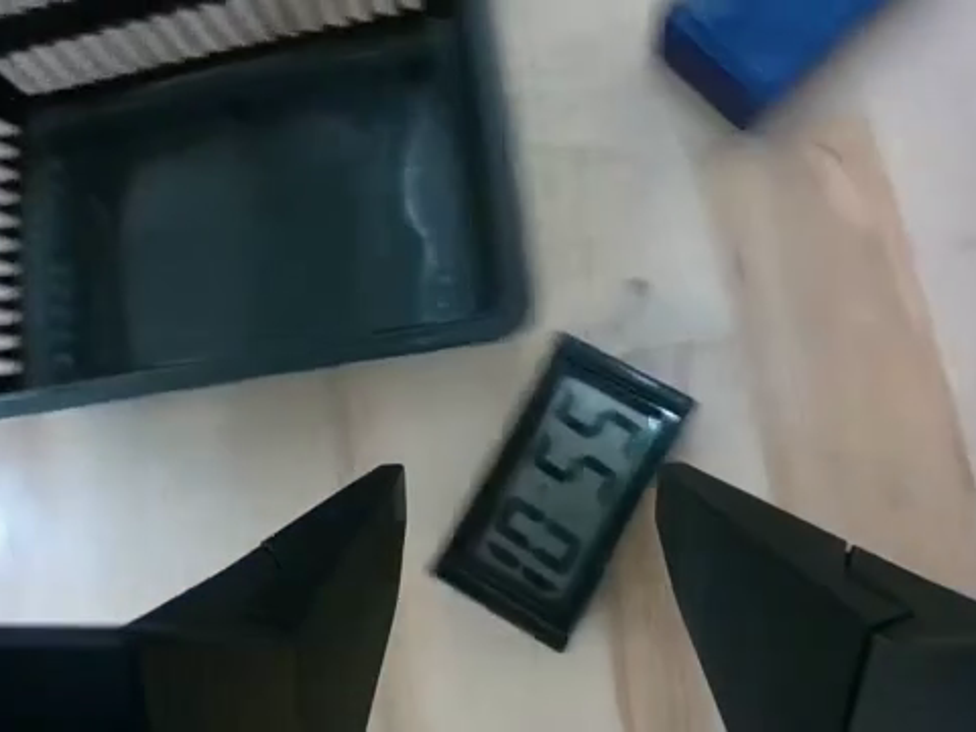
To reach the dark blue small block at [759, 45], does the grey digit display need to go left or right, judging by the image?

Right.

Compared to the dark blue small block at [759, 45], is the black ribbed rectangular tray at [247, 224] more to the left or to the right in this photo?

Left.

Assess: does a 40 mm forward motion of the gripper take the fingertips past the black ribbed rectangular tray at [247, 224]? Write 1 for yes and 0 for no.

0

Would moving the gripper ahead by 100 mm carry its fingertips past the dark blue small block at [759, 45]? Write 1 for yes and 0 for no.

1

